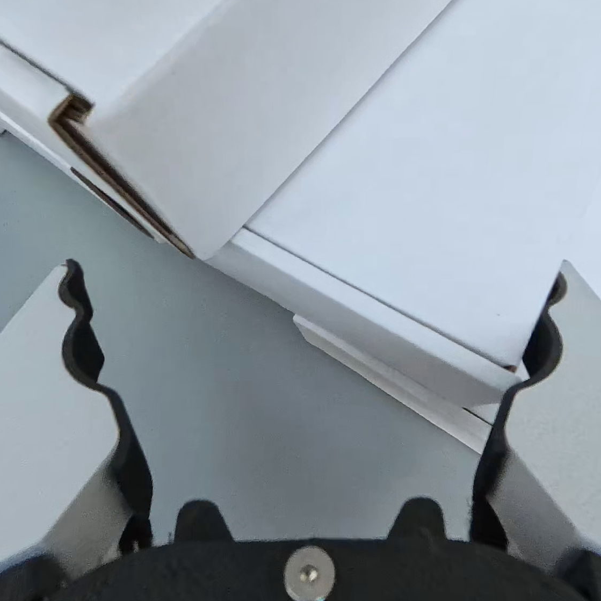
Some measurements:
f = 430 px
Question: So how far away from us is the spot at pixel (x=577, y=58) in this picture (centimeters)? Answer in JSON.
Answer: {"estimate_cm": 11.5}

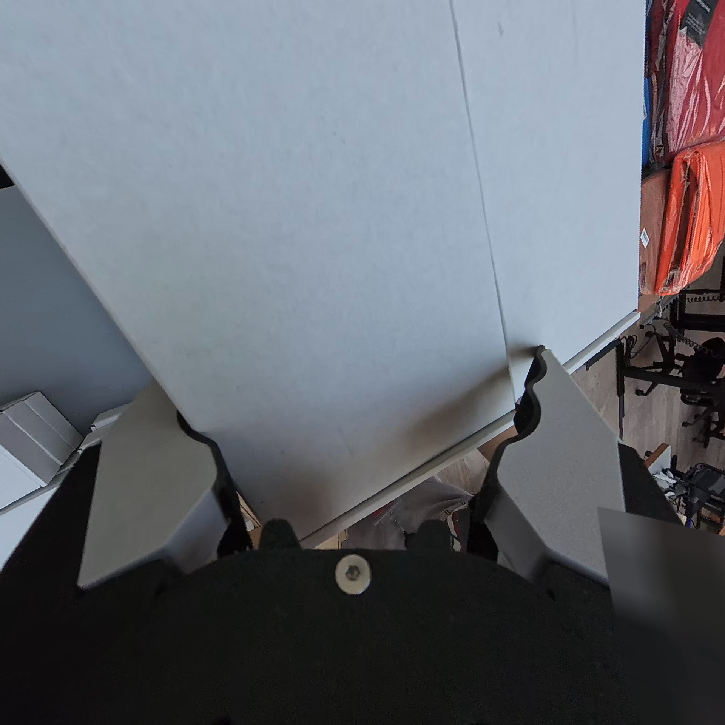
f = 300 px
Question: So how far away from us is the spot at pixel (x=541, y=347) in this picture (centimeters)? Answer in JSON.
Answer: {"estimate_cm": 12.3}

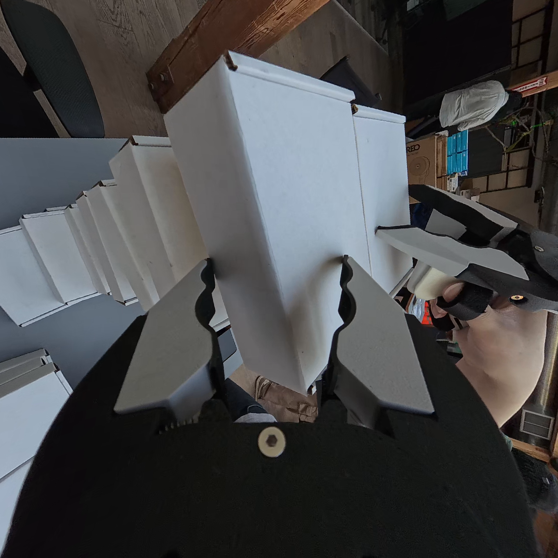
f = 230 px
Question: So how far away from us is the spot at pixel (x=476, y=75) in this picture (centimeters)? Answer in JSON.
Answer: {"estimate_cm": 430.2}

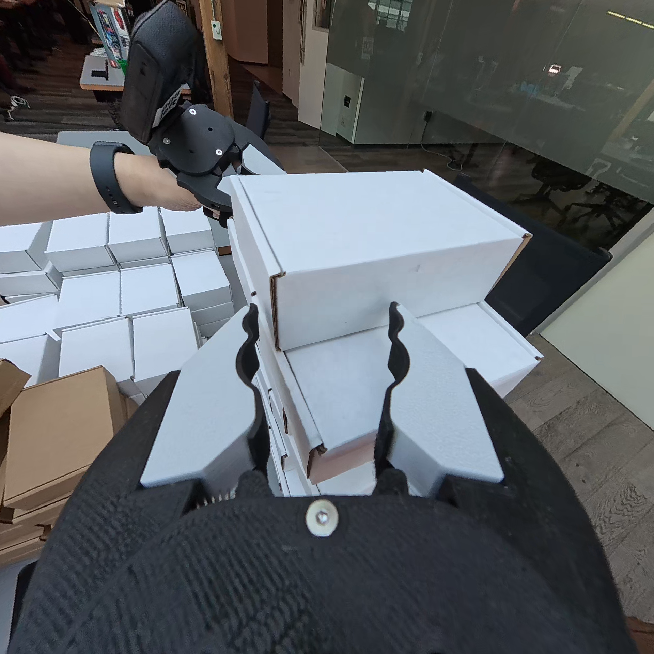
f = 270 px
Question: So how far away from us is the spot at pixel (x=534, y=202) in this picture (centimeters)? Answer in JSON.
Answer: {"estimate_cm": 348.0}

